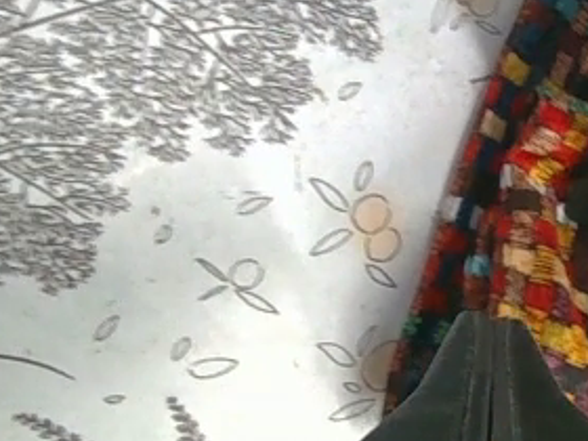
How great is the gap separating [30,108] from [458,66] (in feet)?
0.304

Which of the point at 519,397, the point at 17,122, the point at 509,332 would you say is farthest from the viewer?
the point at 17,122

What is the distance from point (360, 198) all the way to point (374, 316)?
2.8 centimetres

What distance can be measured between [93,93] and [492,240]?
90 millimetres

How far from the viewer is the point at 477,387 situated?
4.21 inches

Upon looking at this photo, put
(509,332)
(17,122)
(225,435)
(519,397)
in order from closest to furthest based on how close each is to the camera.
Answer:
(519,397) → (509,332) → (17,122) → (225,435)

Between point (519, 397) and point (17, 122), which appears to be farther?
point (17, 122)

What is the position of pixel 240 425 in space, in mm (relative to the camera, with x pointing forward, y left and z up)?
(205, 11, -45)

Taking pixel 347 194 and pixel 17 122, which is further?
pixel 347 194

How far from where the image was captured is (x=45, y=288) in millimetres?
187

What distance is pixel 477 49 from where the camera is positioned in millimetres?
214

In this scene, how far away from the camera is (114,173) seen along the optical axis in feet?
0.619

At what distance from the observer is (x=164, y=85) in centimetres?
19.0

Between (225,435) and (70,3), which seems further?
(225,435)

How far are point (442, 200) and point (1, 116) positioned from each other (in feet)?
0.312

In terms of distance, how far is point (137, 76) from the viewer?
18.8 centimetres

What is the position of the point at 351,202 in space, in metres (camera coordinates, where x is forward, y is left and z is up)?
(0.207, -0.014, 0.004)

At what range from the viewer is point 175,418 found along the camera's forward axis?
0.655ft

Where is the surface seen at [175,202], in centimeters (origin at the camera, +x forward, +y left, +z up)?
(19.4, 2.3, 0.4)

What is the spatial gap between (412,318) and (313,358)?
2.5 cm

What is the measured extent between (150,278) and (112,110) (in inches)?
1.35

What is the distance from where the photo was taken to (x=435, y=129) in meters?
0.213

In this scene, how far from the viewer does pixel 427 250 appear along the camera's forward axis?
0.710 feet
